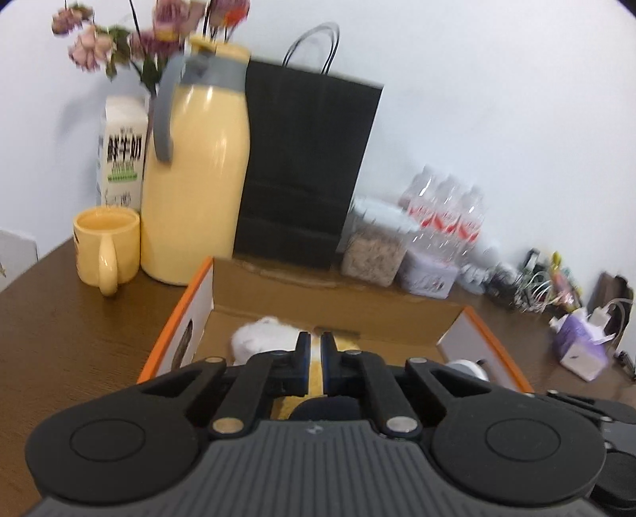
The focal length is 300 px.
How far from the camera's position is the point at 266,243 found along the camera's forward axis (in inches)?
19.59

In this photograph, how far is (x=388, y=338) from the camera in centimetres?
36.9

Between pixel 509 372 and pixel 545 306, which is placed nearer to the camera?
pixel 509 372

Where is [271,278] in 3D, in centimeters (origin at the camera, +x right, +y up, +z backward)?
(-4.9, -1.4, -32.1)

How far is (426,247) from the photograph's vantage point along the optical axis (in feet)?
1.902

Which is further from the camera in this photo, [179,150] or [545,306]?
[545,306]

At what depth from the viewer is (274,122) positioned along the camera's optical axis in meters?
0.427

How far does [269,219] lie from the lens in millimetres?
484

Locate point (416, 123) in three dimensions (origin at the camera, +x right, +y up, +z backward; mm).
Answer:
(203, 287, -527)

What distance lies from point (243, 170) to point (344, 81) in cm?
21.4

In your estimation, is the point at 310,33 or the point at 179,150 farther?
the point at 310,33

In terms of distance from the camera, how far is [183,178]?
0.307 m

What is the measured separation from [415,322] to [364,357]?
0.282m

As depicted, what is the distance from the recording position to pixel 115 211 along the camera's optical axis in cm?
34.0

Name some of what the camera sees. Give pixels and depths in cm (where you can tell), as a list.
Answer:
- open cardboard box (338, 302): 34.0 cm
- food container (374, 255): 49.8 cm
- purple tissue pack (576, 346)
- yellow mug (105, 247): 26.9 cm
- yellow jug (195, 167): 30.7 cm
- navy case (326, 408)

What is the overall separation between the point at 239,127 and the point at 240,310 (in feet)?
0.730

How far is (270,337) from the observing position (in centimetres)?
24.9

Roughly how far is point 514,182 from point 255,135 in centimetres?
59.3
